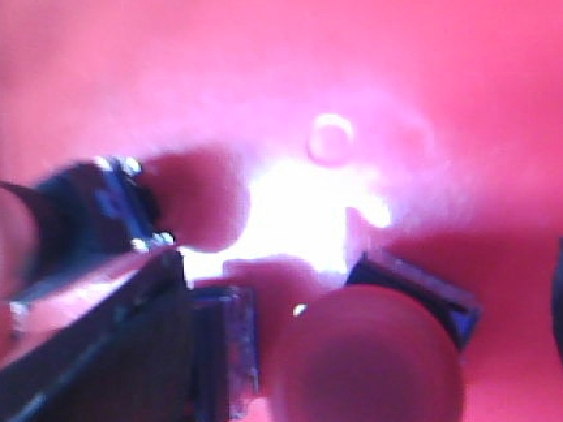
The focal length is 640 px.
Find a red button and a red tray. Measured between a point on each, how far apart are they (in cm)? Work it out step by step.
Red button: pixel (369, 370), depth ≈ 11.8 cm
Red tray: pixel (541, 17), depth ≈ 19.4 cm
Gap across the image ≈ 9.3 cm
Depth gap = 19.4 − 11.8 = 7.6 cm
Straight-line distance = √(gap across the image² + depth gap²) = √(9.3² + 7.6²) = 12.0 cm
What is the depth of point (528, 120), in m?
0.19
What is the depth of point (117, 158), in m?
0.20
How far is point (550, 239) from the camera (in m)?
0.19
